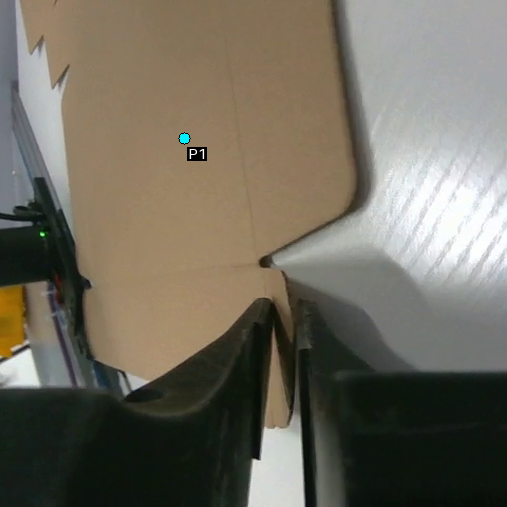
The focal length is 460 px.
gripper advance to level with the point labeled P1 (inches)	3.7
